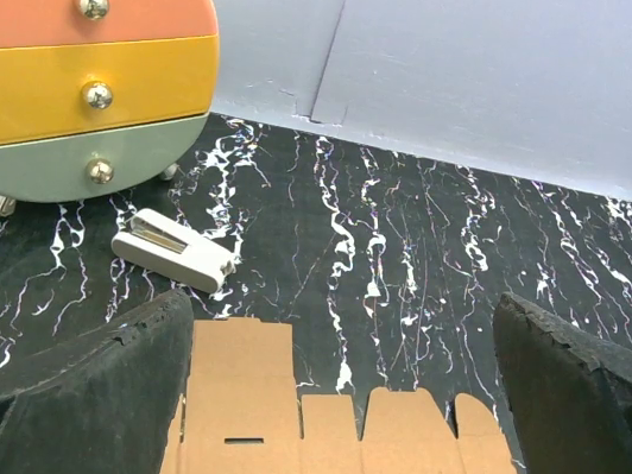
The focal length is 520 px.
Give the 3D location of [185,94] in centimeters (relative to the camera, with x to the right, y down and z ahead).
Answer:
(-11.7, -13.0, 47.6)

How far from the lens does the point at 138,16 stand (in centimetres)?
40.2

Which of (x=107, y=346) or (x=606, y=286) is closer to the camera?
(x=107, y=346)

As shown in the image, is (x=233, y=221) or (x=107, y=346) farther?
(x=233, y=221)

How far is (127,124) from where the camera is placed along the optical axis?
460 mm

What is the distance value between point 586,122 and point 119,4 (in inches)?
24.93

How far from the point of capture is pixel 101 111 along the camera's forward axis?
1.435 ft

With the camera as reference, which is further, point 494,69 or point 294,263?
point 494,69

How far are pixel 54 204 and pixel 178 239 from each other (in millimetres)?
132

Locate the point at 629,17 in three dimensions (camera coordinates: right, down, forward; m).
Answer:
(0.392, -0.276, 0.616)

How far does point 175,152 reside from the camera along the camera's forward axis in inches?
20.32

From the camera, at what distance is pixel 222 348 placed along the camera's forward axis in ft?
1.466

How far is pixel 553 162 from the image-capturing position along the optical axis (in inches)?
30.33

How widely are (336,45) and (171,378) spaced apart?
0.579 metres

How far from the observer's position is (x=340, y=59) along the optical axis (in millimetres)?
653

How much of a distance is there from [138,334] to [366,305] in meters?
0.418

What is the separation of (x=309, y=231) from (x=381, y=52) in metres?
0.255

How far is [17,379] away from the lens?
0.288ft

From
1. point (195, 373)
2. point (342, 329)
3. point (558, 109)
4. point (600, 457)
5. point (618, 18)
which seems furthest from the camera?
point (558, 109)

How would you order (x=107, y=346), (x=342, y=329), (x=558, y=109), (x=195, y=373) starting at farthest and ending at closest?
(x=558, y=109)
(x=342, y=329)
(x=195, y=373)
(x=107, y=346)

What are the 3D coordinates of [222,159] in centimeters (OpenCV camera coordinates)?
(-10.8, -9.1, 61.5)

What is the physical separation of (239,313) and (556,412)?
0.396 metres

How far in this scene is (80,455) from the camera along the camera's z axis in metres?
0.090
